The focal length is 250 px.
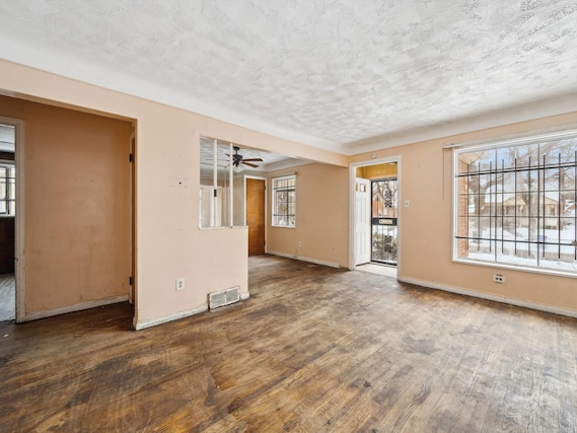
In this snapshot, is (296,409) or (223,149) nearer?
(296,409)

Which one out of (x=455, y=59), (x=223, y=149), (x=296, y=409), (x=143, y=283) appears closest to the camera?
(x=296, y=409)

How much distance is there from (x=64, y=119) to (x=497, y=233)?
6.02 meters

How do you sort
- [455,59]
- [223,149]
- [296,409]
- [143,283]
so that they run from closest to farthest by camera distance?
[296,409] < [455,59] < [143,283] < [223,149]

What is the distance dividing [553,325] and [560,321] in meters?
0.17

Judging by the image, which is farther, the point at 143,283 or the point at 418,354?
the point at 143,283

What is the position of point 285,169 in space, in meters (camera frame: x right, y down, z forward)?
(-0.05, -1.30, 6.87)

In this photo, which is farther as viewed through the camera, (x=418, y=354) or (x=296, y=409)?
(x=418, y=354)

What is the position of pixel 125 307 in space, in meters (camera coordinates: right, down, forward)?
(-2.11, 1.19, 3.34)

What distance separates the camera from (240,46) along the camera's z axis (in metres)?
2.05

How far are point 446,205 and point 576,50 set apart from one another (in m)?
2.27

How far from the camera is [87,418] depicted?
5.08ft

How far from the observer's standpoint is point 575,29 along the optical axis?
5.68ft

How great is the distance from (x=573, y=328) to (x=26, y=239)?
616 centimetres

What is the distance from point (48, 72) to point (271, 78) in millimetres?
1939

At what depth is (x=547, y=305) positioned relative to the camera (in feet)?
9.70

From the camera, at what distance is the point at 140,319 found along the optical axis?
272 cm

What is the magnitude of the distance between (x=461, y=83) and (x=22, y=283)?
5277 mm

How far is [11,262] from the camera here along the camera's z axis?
16.6ft

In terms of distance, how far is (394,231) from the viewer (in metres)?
5.86

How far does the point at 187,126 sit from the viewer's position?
10.0 feet

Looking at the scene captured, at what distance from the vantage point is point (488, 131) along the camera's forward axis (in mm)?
3422

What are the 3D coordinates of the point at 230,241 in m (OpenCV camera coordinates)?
(-0.79, 0.35, 3.47)
